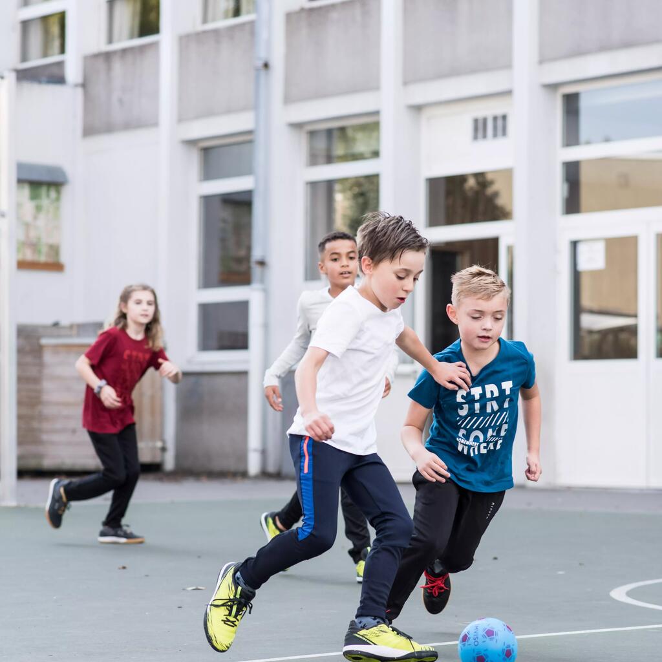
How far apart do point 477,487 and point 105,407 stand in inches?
174

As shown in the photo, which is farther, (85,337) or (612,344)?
(85,337)

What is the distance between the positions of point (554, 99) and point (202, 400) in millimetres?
5809

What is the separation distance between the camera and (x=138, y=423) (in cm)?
1700

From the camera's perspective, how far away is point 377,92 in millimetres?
15875

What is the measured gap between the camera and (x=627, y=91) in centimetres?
1417

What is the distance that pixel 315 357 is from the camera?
535 centimetres

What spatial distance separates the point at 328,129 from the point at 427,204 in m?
1.69

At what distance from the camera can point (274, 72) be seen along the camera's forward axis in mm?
16766

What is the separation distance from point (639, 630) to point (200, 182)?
13.0 metres

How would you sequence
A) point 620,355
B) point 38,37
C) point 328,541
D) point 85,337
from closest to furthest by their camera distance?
point 328,541
point 620,355
point 85,337
point 38,37

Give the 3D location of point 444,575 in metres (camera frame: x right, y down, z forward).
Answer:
(0.48, 1.03, 6.14)

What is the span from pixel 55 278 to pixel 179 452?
3.12m

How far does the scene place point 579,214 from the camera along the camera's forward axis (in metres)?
14.5

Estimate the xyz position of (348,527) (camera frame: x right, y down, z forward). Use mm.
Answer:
(94, 1081, 8031)

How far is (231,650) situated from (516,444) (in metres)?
8.98

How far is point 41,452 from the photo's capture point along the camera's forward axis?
16.5m

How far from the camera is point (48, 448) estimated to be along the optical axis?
16469 millimetres

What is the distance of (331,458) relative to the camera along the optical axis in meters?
5.47

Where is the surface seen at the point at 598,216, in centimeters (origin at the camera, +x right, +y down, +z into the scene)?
(263, -113, 1438)

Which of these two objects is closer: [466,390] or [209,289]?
[466,390]

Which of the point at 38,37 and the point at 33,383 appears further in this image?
the point at 38,37

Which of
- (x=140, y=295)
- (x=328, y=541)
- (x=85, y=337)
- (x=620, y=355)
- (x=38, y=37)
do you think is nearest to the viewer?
(x=328, y=541)
